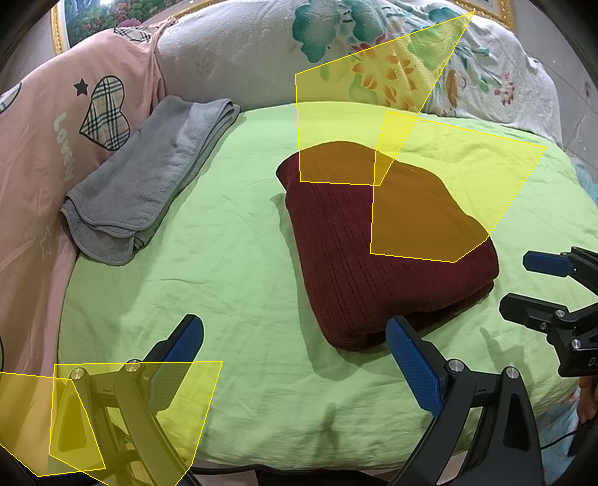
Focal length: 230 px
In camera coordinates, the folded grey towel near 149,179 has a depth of 0.366 meters.
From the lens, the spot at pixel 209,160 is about 0.461 meters away.
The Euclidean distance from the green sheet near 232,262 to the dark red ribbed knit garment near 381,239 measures 0.185 meters.
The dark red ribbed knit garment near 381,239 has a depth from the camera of 0.192 meters.
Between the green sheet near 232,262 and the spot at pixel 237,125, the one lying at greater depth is the spot at pixel 237,125.
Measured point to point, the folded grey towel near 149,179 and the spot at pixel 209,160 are 0.145 meters apart.
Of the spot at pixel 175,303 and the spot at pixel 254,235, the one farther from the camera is the spot at pixel 254,235.
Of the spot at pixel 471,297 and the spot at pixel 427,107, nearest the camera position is the spot at pixel 471,297.
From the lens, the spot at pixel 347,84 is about 0.488 meters away.
